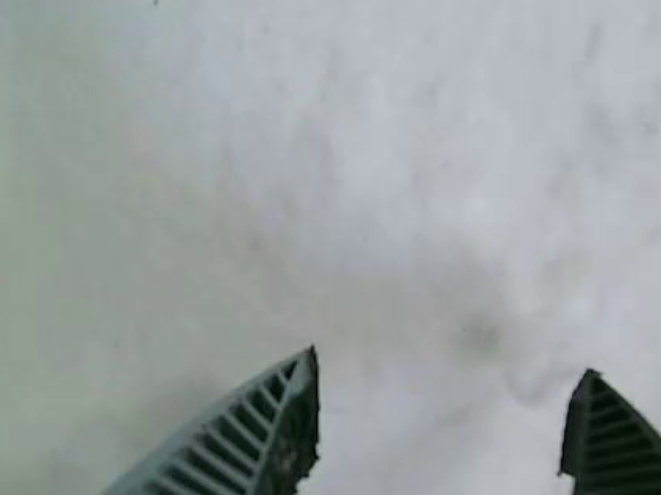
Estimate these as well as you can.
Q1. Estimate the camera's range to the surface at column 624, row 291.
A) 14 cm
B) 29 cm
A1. A) 14 cm

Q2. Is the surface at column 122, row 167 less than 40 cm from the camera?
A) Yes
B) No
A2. A) Yes

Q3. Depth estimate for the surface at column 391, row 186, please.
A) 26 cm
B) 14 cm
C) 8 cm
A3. B) 14 cm

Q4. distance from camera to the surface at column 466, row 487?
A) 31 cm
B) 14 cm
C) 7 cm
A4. B) 14 cm

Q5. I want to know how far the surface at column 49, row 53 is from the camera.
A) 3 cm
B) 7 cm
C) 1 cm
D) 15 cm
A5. D) 15 cm

